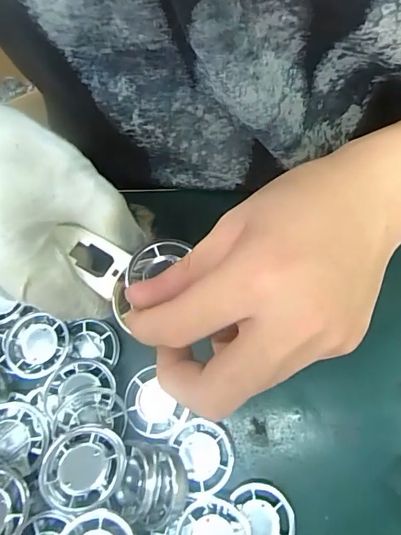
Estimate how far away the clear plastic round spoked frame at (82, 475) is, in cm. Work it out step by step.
Endpoints: (82, 426), (81, 512)
True size ≈ 4.5 cm
Size in the image = √((82 − 81)² + (512 − 426)²) = 86 px
Focal length ≈ 430 px
Distance = focal length × true size / size in the image = 430 × 4.5 / 86 = 22.5 cm
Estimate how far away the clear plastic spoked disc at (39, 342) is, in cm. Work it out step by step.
Endpoints: (35, 312), (35, 380)
True size ≈ 4.1 cm
Size in the image = 380 − 312 = 68 px
Distance = focal length × true size / size in the image = 430 × 4.1 / 68 = 25.9 cm
